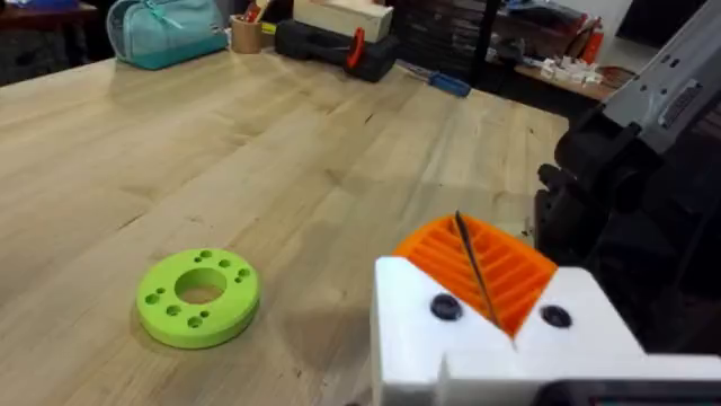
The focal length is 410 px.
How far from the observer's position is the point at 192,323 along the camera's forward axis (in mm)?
301

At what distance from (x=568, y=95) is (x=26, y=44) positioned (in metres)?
2.21

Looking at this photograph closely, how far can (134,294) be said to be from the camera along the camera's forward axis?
32.8 centimetres

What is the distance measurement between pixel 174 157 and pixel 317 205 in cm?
18.5

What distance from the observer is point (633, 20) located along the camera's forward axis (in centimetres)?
166.0

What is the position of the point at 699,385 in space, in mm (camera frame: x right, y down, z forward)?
(70, 37, 84)

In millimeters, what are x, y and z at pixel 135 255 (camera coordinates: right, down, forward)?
(-194, 42, 360)

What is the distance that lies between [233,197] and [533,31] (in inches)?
62.12

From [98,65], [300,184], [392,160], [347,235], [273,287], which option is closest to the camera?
[273,287]

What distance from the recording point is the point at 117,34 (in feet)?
2.09

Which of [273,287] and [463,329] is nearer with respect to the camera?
[463,329]

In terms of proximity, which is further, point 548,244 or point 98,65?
point 98,65

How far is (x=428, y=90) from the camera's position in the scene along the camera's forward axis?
85.7 cm

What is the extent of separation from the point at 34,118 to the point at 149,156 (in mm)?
155

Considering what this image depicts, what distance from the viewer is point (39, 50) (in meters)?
1.76

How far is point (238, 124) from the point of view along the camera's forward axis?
23.11 inches

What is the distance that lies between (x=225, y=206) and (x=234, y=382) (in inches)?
7.91

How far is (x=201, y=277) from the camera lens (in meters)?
0.34

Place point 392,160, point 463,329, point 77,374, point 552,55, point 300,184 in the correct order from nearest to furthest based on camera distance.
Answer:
1. point 463,329
2. point 77,374
3. point 300,184
4. point 392,160
5. point 552,55

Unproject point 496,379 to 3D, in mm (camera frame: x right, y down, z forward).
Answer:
(29, 35, 84)

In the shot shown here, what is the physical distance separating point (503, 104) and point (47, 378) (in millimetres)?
857

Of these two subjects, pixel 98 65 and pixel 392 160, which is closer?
pixel 392 160

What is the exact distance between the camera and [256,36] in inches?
32.82
